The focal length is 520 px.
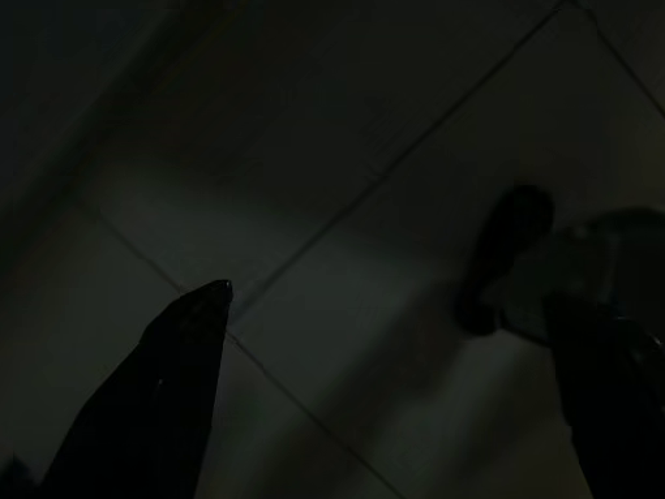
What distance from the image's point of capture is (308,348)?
649mm

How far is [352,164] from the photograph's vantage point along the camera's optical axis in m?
0.595

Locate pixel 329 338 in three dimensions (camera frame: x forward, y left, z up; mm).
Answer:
(645, 3, -109)

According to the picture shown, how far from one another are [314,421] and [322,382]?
57 mm

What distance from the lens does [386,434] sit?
2.209 feet

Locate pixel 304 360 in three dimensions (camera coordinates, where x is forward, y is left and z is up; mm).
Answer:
(653, 34, -137)

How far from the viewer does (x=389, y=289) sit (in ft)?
2.058

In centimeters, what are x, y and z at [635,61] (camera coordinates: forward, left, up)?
(55.3, -33.1, 20.5)

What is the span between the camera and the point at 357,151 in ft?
1.938

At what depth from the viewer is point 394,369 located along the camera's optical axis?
648 mm

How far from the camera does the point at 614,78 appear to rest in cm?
55.7

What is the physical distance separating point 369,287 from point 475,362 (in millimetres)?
162

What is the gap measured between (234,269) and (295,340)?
11.5 centimetres

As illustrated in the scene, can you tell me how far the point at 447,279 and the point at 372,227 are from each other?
10.9 cm

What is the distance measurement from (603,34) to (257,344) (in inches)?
20.86

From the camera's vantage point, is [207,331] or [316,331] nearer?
[207,331]

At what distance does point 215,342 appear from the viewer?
0.100 metres

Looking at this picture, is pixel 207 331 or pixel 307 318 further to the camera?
pixel 307 318

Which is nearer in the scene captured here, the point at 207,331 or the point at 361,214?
the point at 207,331

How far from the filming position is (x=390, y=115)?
57.7 centimetres

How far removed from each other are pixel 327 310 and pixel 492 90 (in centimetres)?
31.5
